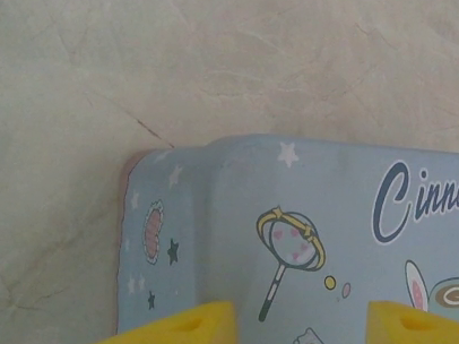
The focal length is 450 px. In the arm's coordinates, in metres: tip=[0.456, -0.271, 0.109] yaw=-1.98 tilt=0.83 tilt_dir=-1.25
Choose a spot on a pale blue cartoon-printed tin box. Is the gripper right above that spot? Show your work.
Pale blue cartoon-printed tin box: pixel (296, 229)
Where the gripper would land: (275, 315)
Offset right in the picture ≈ 0.005 m
Offset up in the picture ≈ 0.019 m
Picture right, in the arm's axes = (cos(yaw), sin(yaw)) = (cos(-1.98), sin(-1.98)) = (-0.398, -0.917)
Picture up, in the arm's axes = (-sin(yaw), cos(yaw)) = (0.917, -0.398)
Move = offset right × picture right + offset up × picture up = 0.005 × (-0.398, -0.917) + 0.019 × (0.917, -0.398) = (0.015, -0.012) m
Goal = tip + move = (0.456, -0.271) + (0.015, -0.012) = (0.471, -0.283) m
Distance to move = √(0.015² + (-0.012)²) = 0.019 m
Lined up (within 0.02 m)? 0.019 < 0.02, so yes
